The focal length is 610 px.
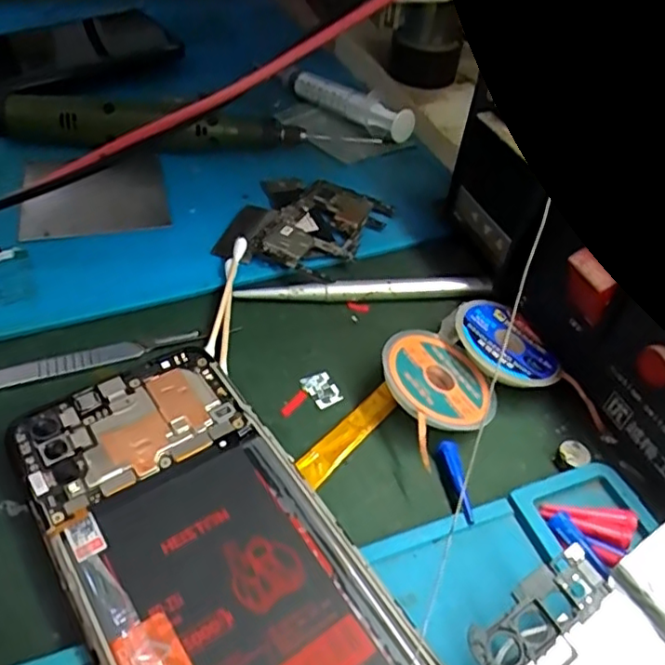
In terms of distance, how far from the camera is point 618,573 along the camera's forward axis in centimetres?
16.4

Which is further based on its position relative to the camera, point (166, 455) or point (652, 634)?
point (166, 455)

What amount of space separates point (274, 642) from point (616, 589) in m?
0.091

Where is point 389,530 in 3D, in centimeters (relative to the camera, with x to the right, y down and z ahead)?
(1.8, 6.3, 19.4)

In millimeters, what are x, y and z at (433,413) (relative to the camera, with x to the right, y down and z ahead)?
(35, 28, 211)

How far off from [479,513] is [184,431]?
0.100 meters

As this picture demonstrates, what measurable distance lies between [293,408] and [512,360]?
0.277 ft

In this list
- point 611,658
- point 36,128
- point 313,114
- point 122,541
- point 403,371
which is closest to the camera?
point 611,658

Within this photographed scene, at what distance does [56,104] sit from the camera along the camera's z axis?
12.46 inches

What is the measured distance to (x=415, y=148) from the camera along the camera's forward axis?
34.0 cm

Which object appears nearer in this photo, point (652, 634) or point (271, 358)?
point (652, 634)

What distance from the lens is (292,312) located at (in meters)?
0.264

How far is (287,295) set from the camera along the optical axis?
0.851 feet

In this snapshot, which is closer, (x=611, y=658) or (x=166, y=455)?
(x=611, y=658)

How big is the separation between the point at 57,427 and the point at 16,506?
0.026 metres

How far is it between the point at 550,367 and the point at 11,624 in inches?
7.71

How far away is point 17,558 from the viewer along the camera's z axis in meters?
0.181

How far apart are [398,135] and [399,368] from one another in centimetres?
16.6

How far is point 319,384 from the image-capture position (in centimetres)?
23.2

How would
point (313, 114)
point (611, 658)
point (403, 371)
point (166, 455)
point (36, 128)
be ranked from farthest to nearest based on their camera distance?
point (313, 114) → point (36, 128) → point (403, 371) → point (166, 455) → point (611, 658)

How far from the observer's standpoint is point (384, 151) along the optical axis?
337 mm

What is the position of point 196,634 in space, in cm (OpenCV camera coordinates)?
(-3.5, 7.8, 15.9)

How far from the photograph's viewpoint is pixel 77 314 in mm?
247
